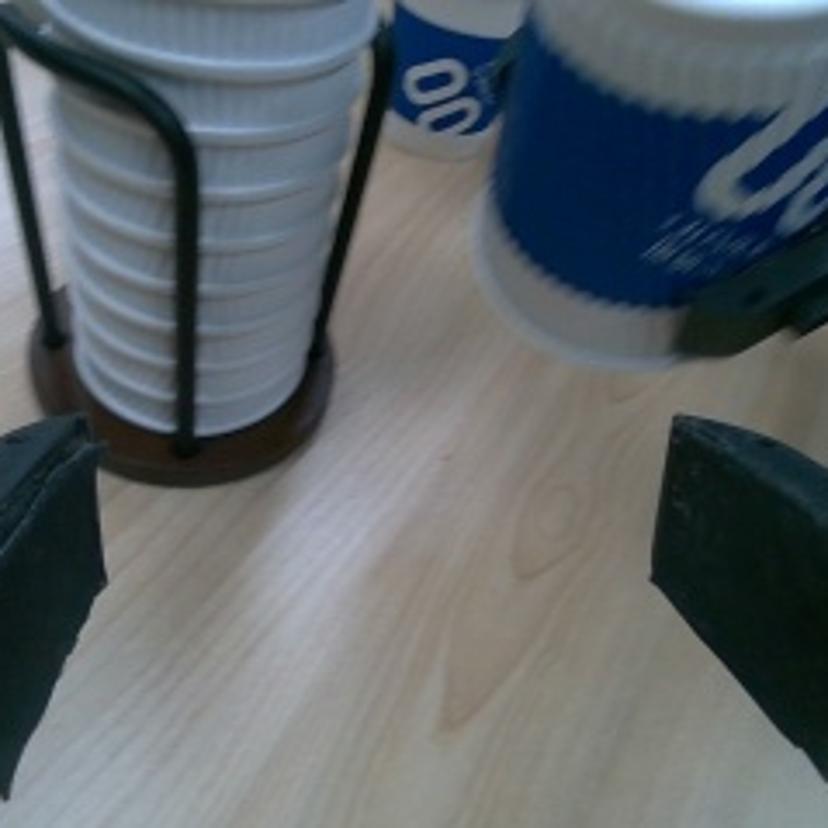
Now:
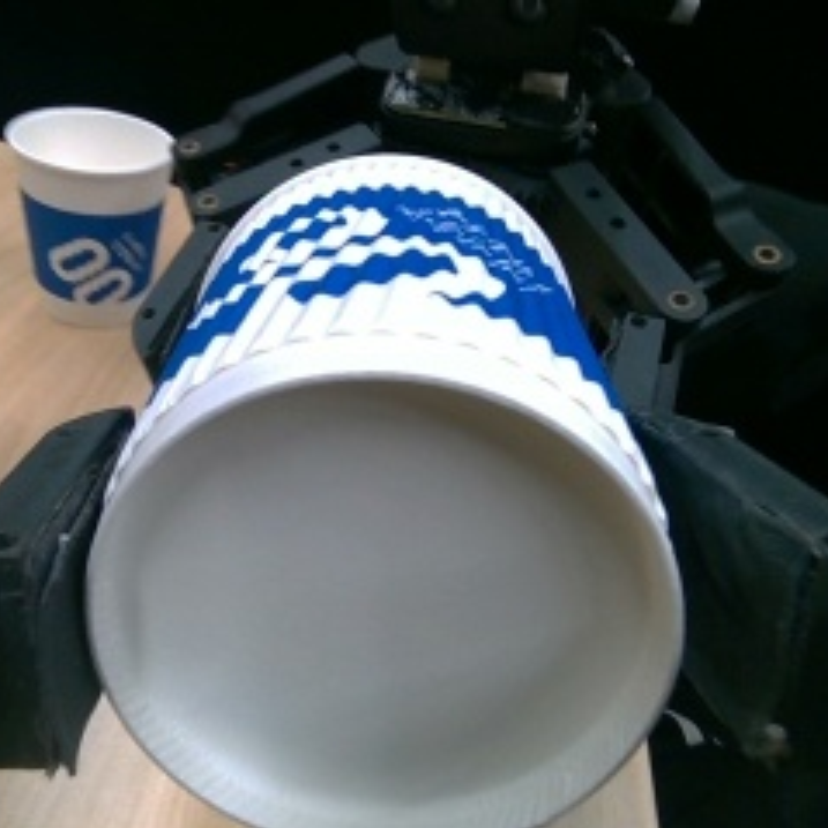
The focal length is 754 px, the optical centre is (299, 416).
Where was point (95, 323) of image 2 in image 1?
[432, 153]
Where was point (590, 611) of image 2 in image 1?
out of view
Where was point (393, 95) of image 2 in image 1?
out of view
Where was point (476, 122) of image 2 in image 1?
out of view
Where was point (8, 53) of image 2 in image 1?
out of view
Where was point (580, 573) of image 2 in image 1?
out of view
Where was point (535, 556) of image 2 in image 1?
out of view
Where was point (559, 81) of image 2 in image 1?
out of view
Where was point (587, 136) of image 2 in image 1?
out of view
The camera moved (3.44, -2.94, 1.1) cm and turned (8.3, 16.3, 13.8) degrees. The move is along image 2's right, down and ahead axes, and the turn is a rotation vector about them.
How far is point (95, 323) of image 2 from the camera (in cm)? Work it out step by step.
Same point in image 1: (432, 153)
Lens distortion: small
Corrected for the turn = (432, 153) rotated by (-8.3, -16.3, -13.8) degrees = (165, 272)
Parallax in x = 165 − 95 = 70 px
Pixels from centre = 165 − 299 = -134 px
Depth = (focal length × move right − pixels from centre × move ahead) ÷ parallax = (754 × 3.44 − (-134) × 1.1) ÷ 70 = (2593.76 − (-147.4)) ÷ 70 = 2741.16 ÷ 70 = 39.2 cm
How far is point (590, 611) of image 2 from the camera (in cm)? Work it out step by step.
Same point in image 1: out of view, so can't triangulate
Estimated depth ≈ 6.9 cm
